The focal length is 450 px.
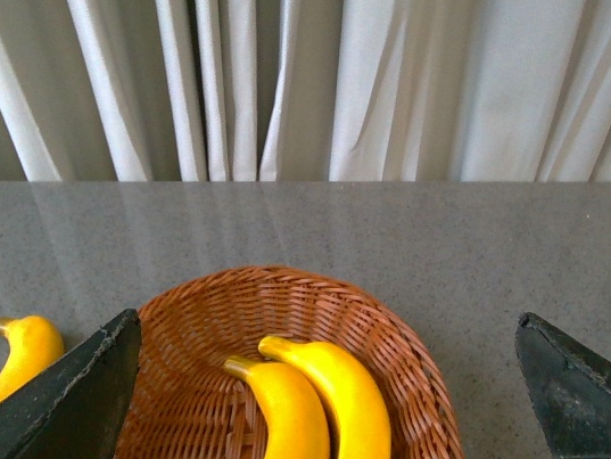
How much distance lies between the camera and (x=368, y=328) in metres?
0.348

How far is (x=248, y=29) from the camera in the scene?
0.533 m

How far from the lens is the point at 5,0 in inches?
20.87

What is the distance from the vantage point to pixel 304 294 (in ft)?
1.226

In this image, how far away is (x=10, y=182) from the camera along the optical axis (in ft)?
2.161

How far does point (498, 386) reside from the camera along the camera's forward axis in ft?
1.205

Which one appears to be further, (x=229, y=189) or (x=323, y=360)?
(x=229, y=189)

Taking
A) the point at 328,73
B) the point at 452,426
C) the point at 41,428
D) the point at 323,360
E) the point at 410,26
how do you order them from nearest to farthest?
the point at 41,428 → the point at 452,426 → the point at 323,360 → the point at 410,26 → the point at 328,73

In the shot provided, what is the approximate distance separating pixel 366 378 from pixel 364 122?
0.364 meters

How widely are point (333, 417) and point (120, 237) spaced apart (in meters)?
0.366

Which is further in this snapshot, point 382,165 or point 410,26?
point 382,165

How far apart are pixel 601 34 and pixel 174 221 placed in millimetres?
547

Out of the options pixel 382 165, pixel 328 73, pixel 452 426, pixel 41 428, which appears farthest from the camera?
pixel 382 165

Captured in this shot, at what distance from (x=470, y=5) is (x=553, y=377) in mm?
547

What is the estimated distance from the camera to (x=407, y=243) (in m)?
0.533

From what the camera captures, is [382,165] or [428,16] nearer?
[428,16]

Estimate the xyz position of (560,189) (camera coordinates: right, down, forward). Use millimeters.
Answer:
(356, -56, 640)

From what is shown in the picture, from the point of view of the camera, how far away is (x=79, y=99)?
62.9cm

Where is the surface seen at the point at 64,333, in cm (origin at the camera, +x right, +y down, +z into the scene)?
(-22.4, 9.6, 41.2)

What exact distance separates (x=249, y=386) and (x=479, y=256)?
0.302m

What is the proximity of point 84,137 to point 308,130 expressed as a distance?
13.27 inches

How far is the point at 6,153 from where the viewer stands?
2.164 ft

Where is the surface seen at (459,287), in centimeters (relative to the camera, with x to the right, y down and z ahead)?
(15.7, 5.9, 46.8)
